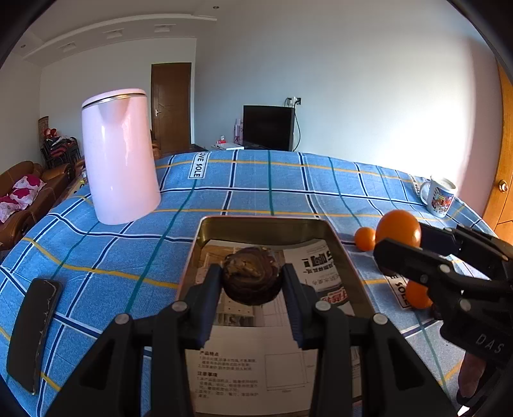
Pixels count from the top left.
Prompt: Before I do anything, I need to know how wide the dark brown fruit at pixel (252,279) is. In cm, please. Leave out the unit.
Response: 3.4

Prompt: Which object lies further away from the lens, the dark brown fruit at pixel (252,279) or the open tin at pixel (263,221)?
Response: open tin

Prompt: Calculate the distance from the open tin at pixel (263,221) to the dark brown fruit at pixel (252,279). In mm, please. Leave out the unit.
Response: 131

